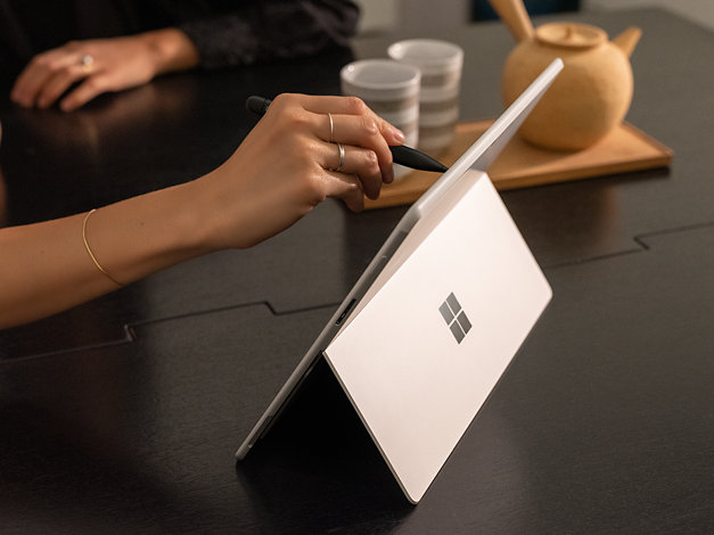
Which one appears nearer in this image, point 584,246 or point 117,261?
point 117,261

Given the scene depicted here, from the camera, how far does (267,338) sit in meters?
0.92

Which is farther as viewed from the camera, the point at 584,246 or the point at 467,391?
the point at 584,246

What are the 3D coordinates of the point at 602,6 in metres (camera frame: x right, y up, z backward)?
(0.80, 0.85, -3.16)

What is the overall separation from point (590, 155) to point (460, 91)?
29 cm

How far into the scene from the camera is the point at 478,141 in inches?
29.7

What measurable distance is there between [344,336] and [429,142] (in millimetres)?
626

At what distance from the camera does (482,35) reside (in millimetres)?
1712

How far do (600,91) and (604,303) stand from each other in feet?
1.12

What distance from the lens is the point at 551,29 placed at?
1256 mm

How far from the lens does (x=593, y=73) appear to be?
3.93 ft

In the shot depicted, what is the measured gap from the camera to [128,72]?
1.49 m

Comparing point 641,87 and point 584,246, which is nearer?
point 584,246

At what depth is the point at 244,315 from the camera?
3.14ft

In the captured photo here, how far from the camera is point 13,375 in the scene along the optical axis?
865mm

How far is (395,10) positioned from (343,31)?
2.04 metres

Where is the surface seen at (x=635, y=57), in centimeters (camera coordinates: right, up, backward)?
(46, 35, -162)

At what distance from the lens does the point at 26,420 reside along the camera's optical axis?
808 mm

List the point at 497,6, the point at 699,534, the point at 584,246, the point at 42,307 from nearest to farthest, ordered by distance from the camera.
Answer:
the point at 699,534, the point at 42,307, the point at 584,246, the point at 497,6

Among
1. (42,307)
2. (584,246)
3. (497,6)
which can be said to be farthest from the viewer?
(497,6)

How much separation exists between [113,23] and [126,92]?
43 centimetres

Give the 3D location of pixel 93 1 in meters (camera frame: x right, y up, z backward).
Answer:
(-0.51, 0.51, -1.82)

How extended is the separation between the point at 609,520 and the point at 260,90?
0.97m
